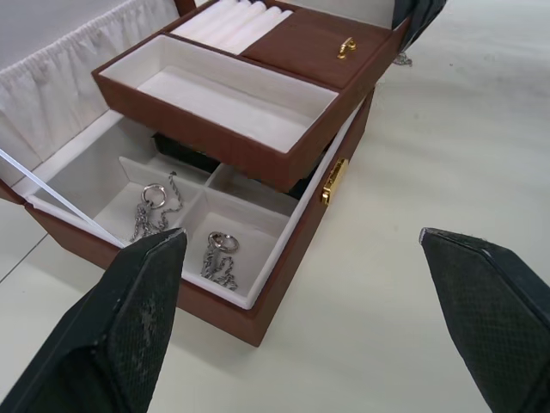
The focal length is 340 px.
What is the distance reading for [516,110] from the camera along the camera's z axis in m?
0.35

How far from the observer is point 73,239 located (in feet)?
0.73

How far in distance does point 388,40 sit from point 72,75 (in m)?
0.23

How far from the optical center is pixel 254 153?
0.637 feet

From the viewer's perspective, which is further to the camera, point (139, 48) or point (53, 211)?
point (139, 48)

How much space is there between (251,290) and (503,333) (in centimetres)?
12.4

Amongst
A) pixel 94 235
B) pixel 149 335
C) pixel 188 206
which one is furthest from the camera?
pixel 188 206

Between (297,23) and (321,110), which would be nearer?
(321,110)

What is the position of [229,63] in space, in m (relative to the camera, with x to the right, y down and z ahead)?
(-0.032, -0.102, 0.243)

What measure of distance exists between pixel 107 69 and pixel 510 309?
10.58 inches

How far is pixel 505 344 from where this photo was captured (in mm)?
66

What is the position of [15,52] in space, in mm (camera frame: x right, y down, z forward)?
(-165, -97, 215)

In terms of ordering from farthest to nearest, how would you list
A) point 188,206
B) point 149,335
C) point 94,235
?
point 188,206 > point 94,235 > point 149,335

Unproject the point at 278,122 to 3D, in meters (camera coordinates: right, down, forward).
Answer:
(0.002, -0.056, 0.231)

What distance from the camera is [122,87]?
226 millimetres

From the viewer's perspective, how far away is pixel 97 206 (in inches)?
10.39

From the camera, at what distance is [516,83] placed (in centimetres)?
37.6

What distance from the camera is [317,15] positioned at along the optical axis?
28.3 centimetres

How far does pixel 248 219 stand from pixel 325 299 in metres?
0.08

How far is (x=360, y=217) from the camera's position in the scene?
0.27 meters

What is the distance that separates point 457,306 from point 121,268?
0.256ft

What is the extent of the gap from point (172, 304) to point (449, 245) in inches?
2.86

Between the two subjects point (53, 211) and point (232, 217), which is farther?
point (232, 217)
